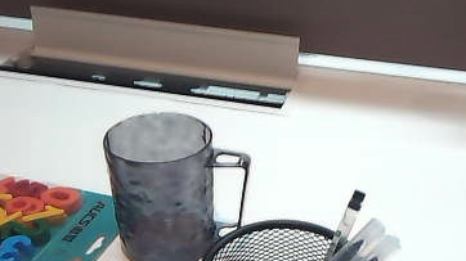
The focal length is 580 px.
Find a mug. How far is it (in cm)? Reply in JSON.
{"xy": [177, 187], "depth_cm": 41.0}
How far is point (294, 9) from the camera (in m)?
0.749
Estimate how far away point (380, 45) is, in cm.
75.4
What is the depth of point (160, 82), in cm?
73.5
